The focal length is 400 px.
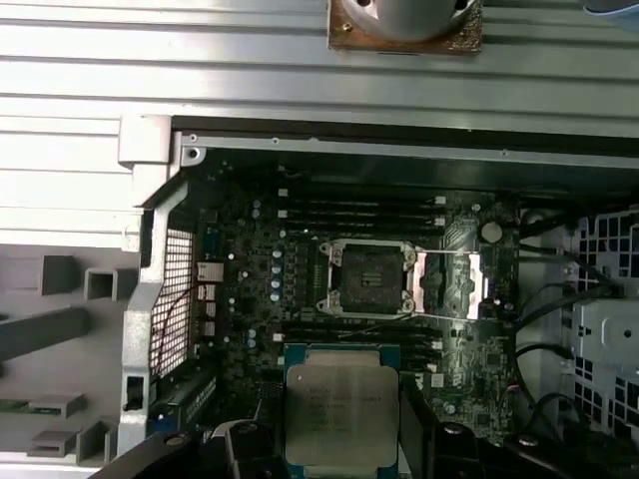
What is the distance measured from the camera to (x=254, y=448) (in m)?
0.098

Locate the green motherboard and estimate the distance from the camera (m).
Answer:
(250, 260), 0.384 m

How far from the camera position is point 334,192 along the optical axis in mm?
384

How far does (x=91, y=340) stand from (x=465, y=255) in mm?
381

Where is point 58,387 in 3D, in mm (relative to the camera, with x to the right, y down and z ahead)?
(-261, 145, 395)

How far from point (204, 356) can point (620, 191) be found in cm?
39.5

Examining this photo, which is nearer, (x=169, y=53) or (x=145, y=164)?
(x=145, y=164)

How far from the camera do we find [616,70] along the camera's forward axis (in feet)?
1.348

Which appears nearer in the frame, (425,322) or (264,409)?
(264,409)

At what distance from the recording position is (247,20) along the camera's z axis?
41.5 centimetres

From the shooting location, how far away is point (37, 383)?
0.396 meters

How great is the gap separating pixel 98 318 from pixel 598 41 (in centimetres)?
59.3

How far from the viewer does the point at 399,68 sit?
16.25 inches

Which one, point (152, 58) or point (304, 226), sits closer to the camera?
point (304, 226)

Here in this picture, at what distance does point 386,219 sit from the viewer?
0.383 m

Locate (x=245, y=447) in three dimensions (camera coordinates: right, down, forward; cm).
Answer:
(-1.8, 5.1, 9.8)

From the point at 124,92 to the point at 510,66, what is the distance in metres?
0.407

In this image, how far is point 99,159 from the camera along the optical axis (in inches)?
16.17
